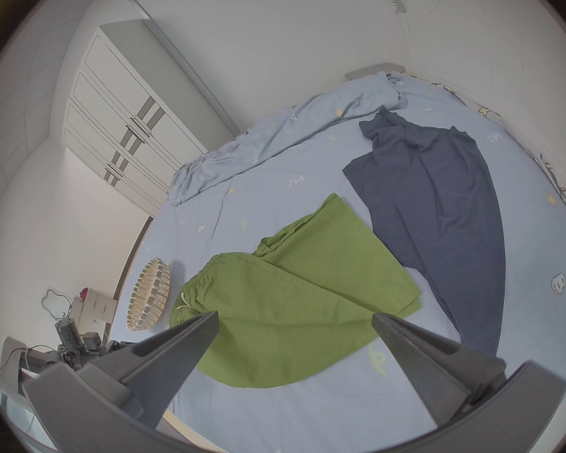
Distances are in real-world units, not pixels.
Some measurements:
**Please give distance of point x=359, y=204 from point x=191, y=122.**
About 142.0 cm.

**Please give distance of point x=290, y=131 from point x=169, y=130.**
About 110.1 cm.

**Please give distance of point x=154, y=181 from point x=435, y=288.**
About 215.4 cm.

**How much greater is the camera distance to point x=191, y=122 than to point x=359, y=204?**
About 78.6 cm.

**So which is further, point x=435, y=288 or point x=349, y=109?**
Point x=349, y=109.

